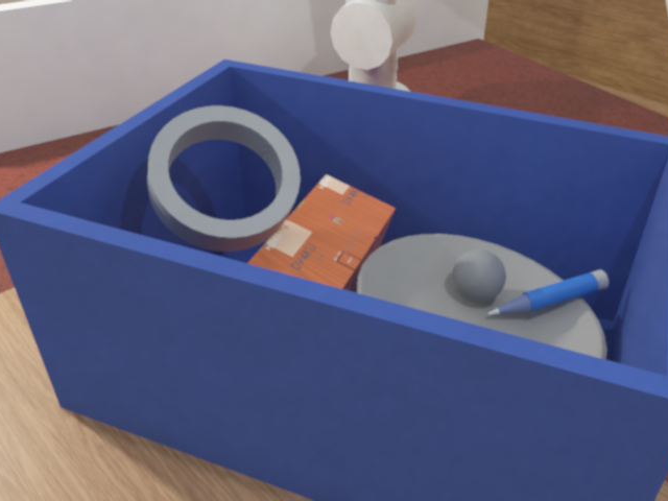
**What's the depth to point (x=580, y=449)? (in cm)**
approx. 30.3 cm

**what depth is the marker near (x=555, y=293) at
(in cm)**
approx. 47.5 cm

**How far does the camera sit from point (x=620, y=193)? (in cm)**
approx. 48.3 cm

